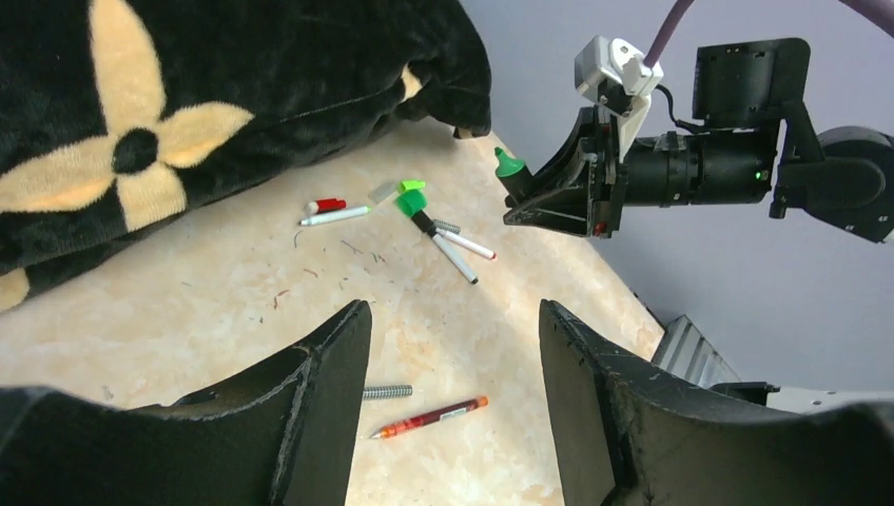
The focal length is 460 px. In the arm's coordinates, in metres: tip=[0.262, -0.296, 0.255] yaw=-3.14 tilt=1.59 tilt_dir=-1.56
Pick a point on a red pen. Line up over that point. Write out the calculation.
Red pen: at (439, 415)
Going straight down, the gripper lands at: (277, 486)
Offset right in the picture ≈ 0.121 m
Offset up in the picture ≈ 0.072 m
Picture right, in the arm's axes = (cos(yaw), sin(yaw)) = (cos(-3.14), sin(-3.14)) = (-1.000, -0.002)
Picture up, in the arm's axes = (-sin(yaw), cos(yaw)) = (0.002, -1.000)
Move = offset right × picture right + offset up × picture up = 0.121 × (-1.000, -0.002) + 0.072 × (0.002, -1.000) = (-0.121, -0.072) m
New position = tip + move = (0.262, -0.296) + (-0.121, -0.072) = (0.141, -0.368) m
Length of the move = √((-0.121)² + (-0.072)²) = 0.141 m
Lined up already (within 0.02 m)? 0.141 ≥ 0.02, so no
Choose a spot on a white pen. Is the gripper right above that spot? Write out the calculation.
White pen: at (454, 237)
Going straight down, the gripper lands at: (277, 486)
Offset right in the picture ≈ 0.131 m
Offset up in the picture ≈ 0.285 m
Picture right, in the arm's axes = (cos(yaw), sin(yaw)) = (cos(-3.14), sin(-3.14)) = (-1.000, -0.002)
Picture up, in the arm's axes = (-sin(yaw), cos(yaw)) = (0.002, -1.000)
Move = offset right × picture right + offset up × picture up = 0.131 × (-1.000, -0.002) + 0.285 × (0.002, -1.000) = (-0.130, -0.285) m
New position = tip + move = (0.262, -0.296) + (-0.130, -0.285) = (0.132, -0.581) m
Length of the move = √((-0.130)² + (-0.285)²) = 0.313 m
Lined up (within 0.02 m)? 0.313 ≥ 0.02, so no
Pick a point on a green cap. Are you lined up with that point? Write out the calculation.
Green cap: at (411, 200)
Going straight down, the gripper lands at: (277, 486)
Offset right in the picture ≈ 0.068 m
Offset up in the picture ≈ 0.305 m
Picture right, in the arm's axes = (cos(yaw), sin(yaw)) = (cos(-3.14), sin(-3.14)) = (-1.000, -0.002)
Picture up, in the arm's axes = (-sin(yaw), cos(yaw)) = (0.002, -1.000)
Move = offset right × picture right + offset up × picture up = 0.068 × (-1.000, -0.002) + 0.305 × (0.002, -1.000) = (-0.067, -0.305) m
New position = tip + move = (0.262, -0.296) + (-0.067, -0.305) = (0.195, -0.601) m
Length of the move = √((-0.067)² + (-0.305)²) = 0.312 m
Lined up (within 0.02 m)? 0.312 ≥ 0.02, so no
